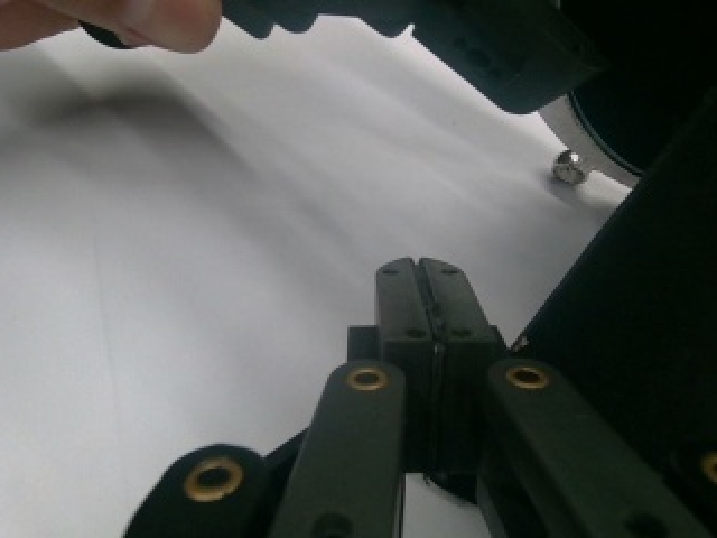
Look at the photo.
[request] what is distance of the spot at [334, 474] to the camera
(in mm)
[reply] It's 52 millimeters away.
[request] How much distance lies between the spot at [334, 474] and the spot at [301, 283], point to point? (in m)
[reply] My estimate is 0.087 meters.
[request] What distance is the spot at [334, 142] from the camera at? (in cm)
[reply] It's roughly 17.1 centimeters from the lens.
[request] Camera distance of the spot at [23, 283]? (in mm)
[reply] Estimated at 134 millimeters.
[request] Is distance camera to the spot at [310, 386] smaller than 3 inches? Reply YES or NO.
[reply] NO
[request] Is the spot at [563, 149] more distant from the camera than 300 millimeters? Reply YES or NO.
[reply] NO
